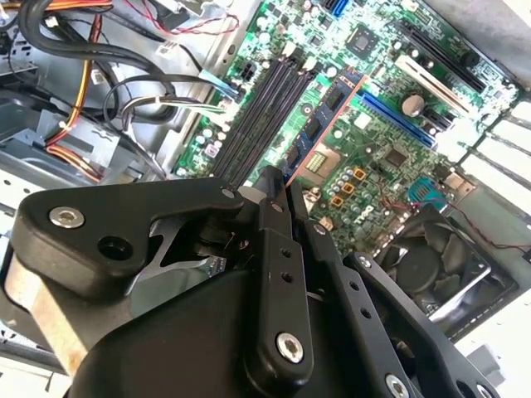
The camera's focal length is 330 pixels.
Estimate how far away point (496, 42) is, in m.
0.254
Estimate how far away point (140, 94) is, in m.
0.308
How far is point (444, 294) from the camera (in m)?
0.243
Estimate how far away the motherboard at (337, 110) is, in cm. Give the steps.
Physical size ≈ 23.6 cm
Endpoints: (235, 54), (450, 172)
Size in pixels = sqrt((450 - 235)^2 + (172 - 54)^2) = 245 px
Depth = focal length * physical size / size in pixels = 330 * 23.6 / 245 = 31.8 cm
